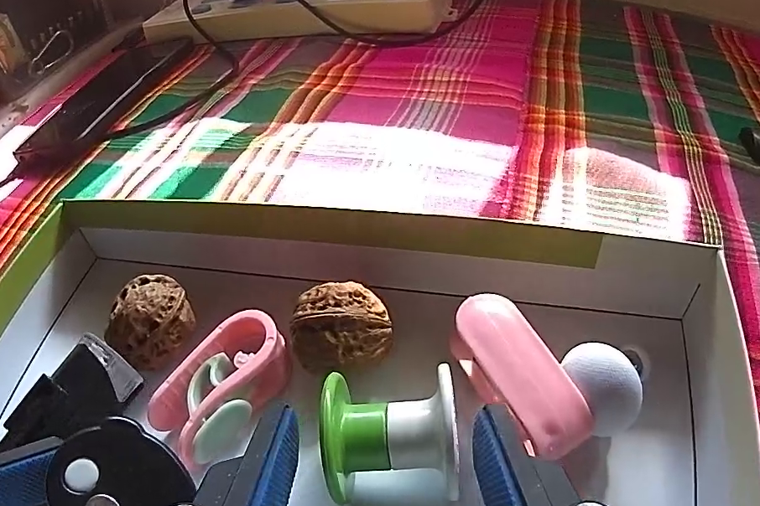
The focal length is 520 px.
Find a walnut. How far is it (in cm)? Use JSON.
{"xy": [343, 327], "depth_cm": 14.1}
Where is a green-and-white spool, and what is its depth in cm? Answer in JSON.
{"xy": [389, 440], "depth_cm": 11.6}
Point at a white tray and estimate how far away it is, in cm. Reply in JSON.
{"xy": [704, 440], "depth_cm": 11.9}
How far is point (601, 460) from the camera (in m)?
0.128
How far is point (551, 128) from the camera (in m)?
0.232
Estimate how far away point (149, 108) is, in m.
0.305
